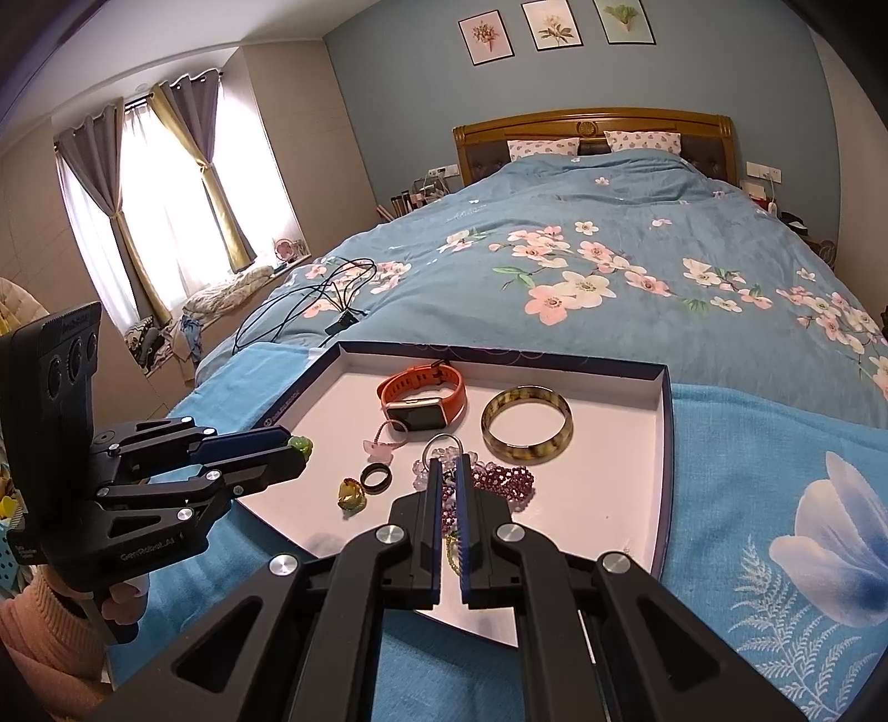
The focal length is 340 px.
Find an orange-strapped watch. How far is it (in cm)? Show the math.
Location: (420, 415)
Endpoints: (382, 409), (465, 389)
Span in the image = sqrt((465 - 382)^2 + (409 - 389)^2) = 85 px
True span: about 6.2 cm
Depth = focal length * true span / span in the image = 340 * 6.2 / 85 = 24.8 cm
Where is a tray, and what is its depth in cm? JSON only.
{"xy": [603, 495], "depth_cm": 17.4}
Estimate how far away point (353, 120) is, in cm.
216.0
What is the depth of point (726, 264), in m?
0.531
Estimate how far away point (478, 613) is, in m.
0.141
